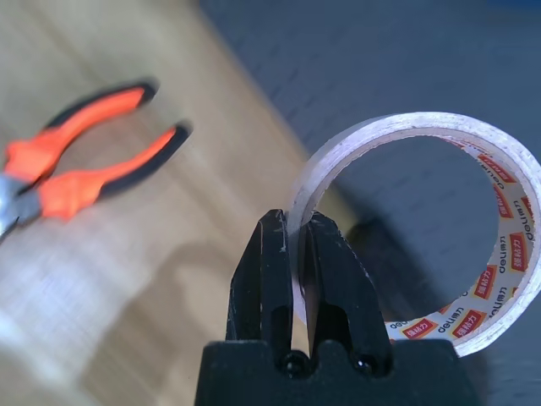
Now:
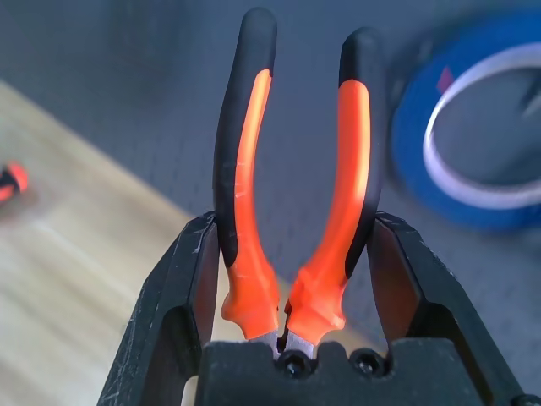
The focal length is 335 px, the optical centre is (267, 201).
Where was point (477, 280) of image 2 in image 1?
[454, 83]
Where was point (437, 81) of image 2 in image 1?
out of view
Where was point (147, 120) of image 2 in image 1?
out of view
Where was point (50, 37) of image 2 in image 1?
out of view
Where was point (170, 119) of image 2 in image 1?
out of view
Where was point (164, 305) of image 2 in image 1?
on the gripper
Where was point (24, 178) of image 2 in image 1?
out of view
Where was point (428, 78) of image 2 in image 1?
out of view
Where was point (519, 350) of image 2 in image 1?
[458, 177]
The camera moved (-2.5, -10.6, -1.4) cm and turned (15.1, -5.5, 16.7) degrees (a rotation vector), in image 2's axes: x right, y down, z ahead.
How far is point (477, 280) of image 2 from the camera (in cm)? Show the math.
In image 1: (454, 83)
Lens distortion: small
Without the rotation = (454, 83) rotated by (-15.1, 5.5, -16.7) degrees = (453, 120)
Parallax in y = 120 − 280 = -160 px
Pixels from centre = 120 − 201 = -81 px
Depth = (focal length × move down − pixels from centre × move ahead) ÷ parallax = (335 × (-10.6) − (-81) × (-1.4)) ÷ (-160) = (-3551 − 113.4) ÷ (-160) = -3664.4 ÷ (-160) = 22.9 cm
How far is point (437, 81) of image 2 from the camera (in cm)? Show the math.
In image 1: out of view, so can't triangulate
Depth ≈ 17.2 cm
